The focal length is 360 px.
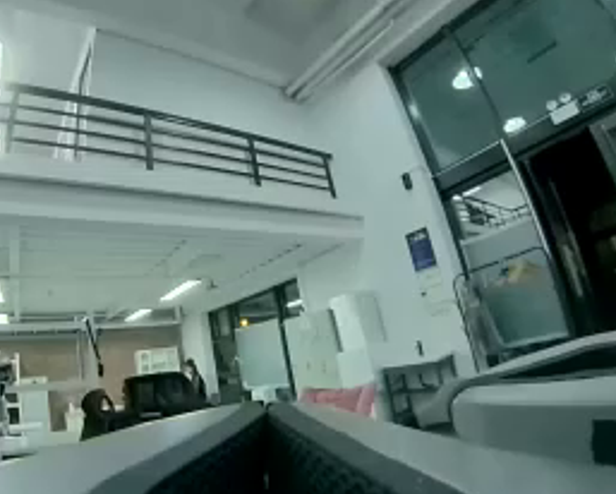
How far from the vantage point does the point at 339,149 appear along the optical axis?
5.28 meters

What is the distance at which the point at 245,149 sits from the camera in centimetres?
427.3

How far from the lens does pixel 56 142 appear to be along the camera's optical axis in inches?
106.64

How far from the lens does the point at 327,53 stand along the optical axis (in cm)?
474.5

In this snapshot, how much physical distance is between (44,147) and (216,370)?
5.46m

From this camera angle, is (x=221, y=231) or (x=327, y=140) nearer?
(x=221, y=231)

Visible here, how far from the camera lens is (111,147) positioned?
3.13m

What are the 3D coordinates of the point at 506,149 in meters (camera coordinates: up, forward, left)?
(1.073, 3.829, -2.275)

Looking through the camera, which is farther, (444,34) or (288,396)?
(288,396)

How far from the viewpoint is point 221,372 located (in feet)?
22.92

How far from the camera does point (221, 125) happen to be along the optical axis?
13.585 feet

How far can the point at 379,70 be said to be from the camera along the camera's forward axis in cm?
475.7

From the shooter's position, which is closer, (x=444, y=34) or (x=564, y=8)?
(x=564, y=8)

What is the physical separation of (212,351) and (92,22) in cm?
602.2

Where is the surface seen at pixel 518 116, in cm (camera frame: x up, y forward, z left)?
(147.8, 382.0, -247.8)

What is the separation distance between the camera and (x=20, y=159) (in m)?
2.24

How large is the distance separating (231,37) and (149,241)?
10.357ft

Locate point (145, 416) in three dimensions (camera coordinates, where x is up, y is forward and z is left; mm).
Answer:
(-720, 1346, 664)

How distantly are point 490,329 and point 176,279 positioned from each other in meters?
4.39

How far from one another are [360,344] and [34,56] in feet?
20.77

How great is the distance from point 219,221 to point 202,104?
177.8cm

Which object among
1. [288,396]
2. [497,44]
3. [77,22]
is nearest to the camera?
[77,22]

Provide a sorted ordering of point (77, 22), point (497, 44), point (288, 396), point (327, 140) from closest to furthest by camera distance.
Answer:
point (77, 22), point (497, 44), point (327, 140), point (288, 396)
